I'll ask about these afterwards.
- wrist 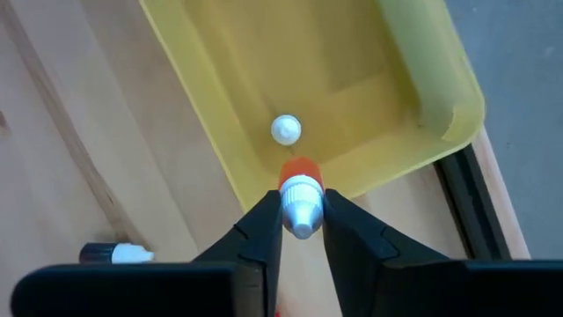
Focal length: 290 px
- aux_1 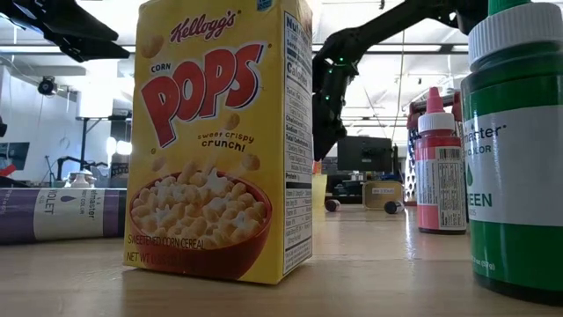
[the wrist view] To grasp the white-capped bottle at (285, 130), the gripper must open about 2.0 centimetres.
